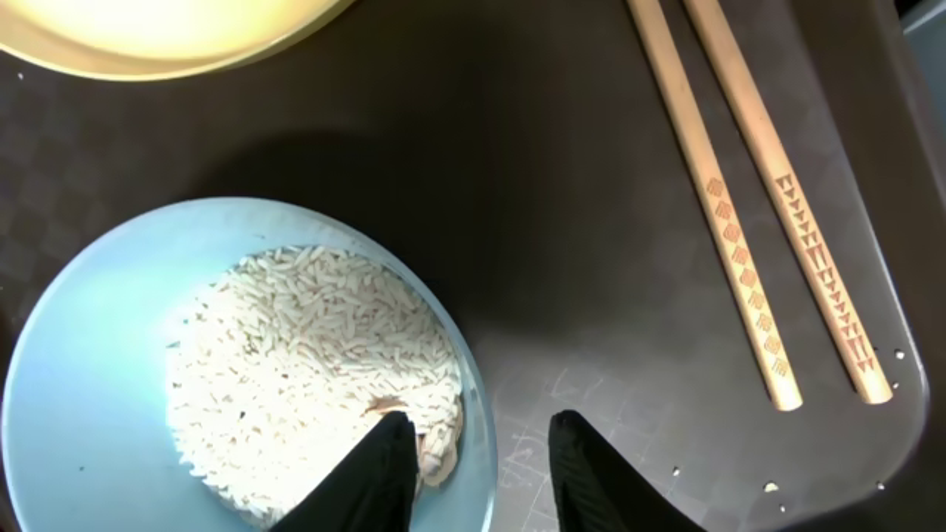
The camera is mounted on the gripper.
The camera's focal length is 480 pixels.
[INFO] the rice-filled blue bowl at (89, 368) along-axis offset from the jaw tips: 35 millimeters
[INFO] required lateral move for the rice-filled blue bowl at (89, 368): Left
